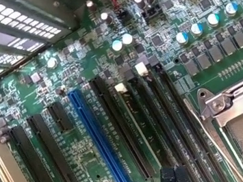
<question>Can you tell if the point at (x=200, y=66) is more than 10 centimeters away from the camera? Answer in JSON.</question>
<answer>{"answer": true}</answer>
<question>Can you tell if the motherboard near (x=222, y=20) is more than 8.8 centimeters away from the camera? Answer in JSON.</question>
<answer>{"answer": true}</answer>
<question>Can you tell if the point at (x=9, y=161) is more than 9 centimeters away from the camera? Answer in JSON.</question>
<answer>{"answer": true}</answer>
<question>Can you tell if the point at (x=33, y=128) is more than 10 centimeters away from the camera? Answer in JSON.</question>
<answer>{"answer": true}</answer>
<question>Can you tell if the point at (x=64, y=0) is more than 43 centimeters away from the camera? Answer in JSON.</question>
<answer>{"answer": false}</answer>
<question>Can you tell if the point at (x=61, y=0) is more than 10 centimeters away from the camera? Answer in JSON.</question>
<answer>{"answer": true}</answer>
